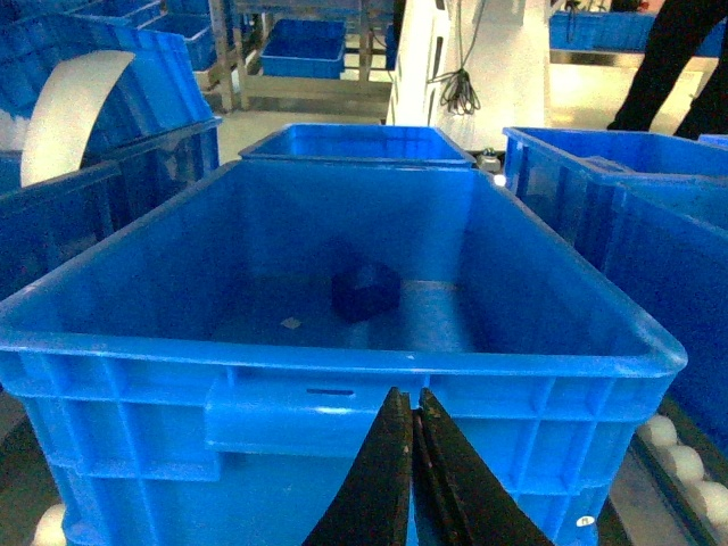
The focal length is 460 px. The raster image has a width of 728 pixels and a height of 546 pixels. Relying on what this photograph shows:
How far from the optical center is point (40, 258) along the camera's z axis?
1.462 ft

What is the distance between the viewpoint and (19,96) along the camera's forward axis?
0.59 meters

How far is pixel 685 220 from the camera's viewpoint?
1.402ft

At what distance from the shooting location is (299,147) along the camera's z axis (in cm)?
100.4

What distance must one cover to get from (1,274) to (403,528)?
0.47m

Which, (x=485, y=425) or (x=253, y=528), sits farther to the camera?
(x=253, y=528)

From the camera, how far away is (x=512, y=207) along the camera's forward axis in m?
0.44

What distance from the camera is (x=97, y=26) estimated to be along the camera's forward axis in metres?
0.63

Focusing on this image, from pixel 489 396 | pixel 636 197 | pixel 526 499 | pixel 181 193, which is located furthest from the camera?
pixel 636 197

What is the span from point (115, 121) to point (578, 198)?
65.6cm

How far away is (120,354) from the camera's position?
18.8cm

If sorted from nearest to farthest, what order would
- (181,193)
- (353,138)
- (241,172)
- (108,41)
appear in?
(181,193), (241,172), (108,41), (353,138)

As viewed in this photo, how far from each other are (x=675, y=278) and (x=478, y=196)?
22.7cm

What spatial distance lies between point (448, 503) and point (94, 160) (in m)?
0.63

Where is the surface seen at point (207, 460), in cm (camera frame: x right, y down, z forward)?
(-8.2, 8.7, 22.5)

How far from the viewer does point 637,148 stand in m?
1.02

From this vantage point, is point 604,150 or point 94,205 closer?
point 94,205

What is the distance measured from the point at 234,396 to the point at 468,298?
43.9 cm

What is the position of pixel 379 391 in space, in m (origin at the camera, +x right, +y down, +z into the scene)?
(0.002, 0.046, 0.198)

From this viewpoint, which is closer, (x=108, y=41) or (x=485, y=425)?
(x=485, y=425)

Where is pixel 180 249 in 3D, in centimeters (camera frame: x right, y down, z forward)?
(-17.0, -3.0, 40.1)

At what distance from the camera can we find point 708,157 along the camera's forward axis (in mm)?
857

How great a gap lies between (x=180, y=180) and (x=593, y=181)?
664 millimetres
